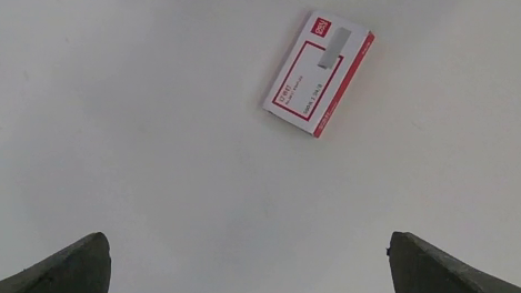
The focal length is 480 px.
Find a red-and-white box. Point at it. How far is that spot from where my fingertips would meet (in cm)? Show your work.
Where the fingertips would meet: pixel (249, 245), depth ≈ 14.9 cm
Red-and-white box: pixel (329, 51), depth ≈ 28.8 cm
Ahead = object depth − fingertip depth = 28.8 − 14.9 = 13.9 cm
Right of the fingertips ≈ 4.6 cm
Down from the fingertips ≈ -10.0 cm
Total distance = √(ahead² + right² + down²) = √(13.9² + 4.6² + (-10.0)²) = 17.7 cm
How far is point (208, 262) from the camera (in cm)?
31.1
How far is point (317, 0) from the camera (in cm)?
29.7
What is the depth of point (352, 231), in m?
0.280
